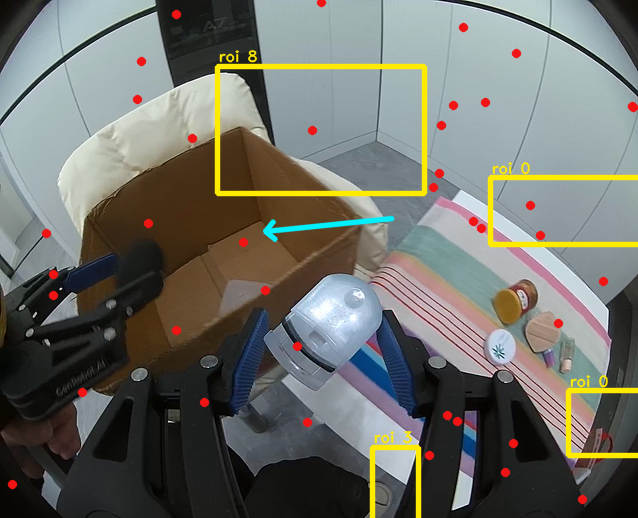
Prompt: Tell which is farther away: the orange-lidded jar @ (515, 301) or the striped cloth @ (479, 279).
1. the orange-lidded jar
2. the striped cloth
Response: 2

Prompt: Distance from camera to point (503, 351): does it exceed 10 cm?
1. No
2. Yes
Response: 2

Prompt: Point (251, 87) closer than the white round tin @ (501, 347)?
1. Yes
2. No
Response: 2

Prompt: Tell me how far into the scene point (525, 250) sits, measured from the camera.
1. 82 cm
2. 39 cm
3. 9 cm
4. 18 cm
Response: 2

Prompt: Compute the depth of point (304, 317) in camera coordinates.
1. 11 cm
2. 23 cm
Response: 1

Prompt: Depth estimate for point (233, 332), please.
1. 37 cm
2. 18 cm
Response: 2

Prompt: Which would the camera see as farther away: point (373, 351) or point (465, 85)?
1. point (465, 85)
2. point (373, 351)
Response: 1

